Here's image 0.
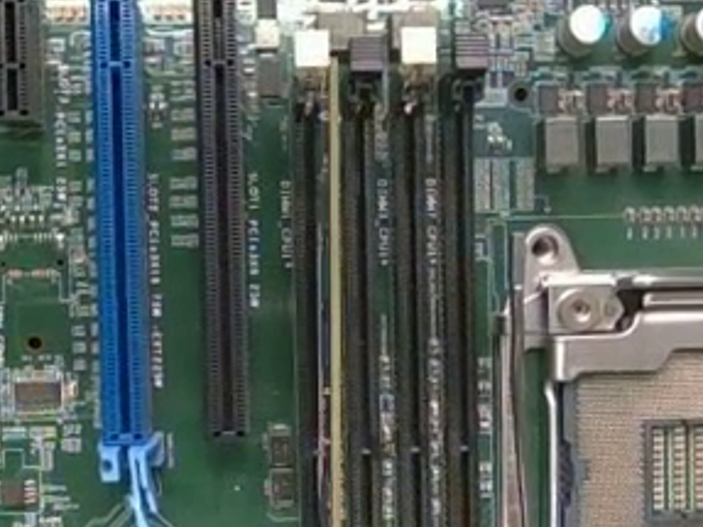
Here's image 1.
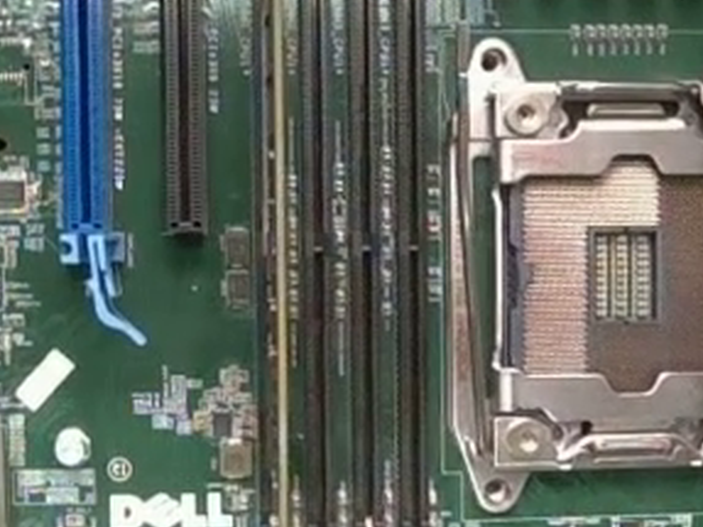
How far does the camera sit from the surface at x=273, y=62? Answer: Approx. 203 mm
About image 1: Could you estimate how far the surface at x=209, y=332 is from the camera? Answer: Approx. 209 mm
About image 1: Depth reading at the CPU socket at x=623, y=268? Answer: Approx. 218 mm
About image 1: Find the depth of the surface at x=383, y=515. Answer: Approx. 211 mm
